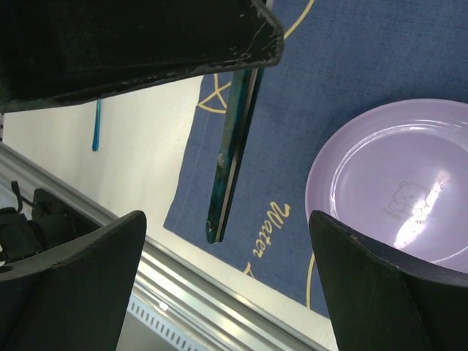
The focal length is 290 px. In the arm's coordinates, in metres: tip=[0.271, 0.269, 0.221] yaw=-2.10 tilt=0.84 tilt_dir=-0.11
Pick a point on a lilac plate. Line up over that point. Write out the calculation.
Lilac plate: at (389, 175)
Spot straight below the gripper: (226, 216)
Offset right in the picture ≈ 0.091 m
Offset up in the picture ≈ 0.006 m
Picture right, in the arm's axes = (cos(yaw), sin(yaw)) = (cos(-2.10), sin(-2.10)) = (-0.505, -0.863)
Picture up, in the arm's axes = (-sin(yaw), cos(yaw)) = (0.863, -0.505)
Move = offset right × picture right + offset up × picture up = 0.091 × (-0.505, -0.863) + 0.006 × (0.863, -0.505) = (-0.041, -0.082) m
Goal = tip + move = (0.271, 0.269) + (-0.041, -0.082) = (0.230, 0.187) m
Length of the move = √((-0.041)² + (-0.082)²) = 0.092 m
Lined up already (within 0.02 m)? 0.092 ≥ 0.02, so no
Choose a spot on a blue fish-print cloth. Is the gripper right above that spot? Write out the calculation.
Blue fish-print cloth: at (360, 55)
Spot straight below the gripper: (226, 216)
Offset right in the picture ≈ 0.056 m
Offset up in the picture ≈ 0.126 m
Picture right, in the arm's axes = (cos(yaw), sin(yaw)) = (cos(-2.10), sin(-2.10)) = (-0.505, -0.863)
Picture up, in the arm's axes = (-sin(yaw), cos(yaw)) = (0.863, -0.505)
Move = offset right × picture right + offset up × picture up = 0.056 × (-0.505, -0.863) + 0.126 × (0.863, -0.505) = (0.080, -0.112) m
Goal = tip + move = (0.271, 0.269) + (0.080, -0.112) = (0.351, 0.157) m
Length of the move = √(0.080² + (-0.112)²) = 0.138 m
Lined up (within 0.02 m)? 0.138 ≥ 0.02, so no
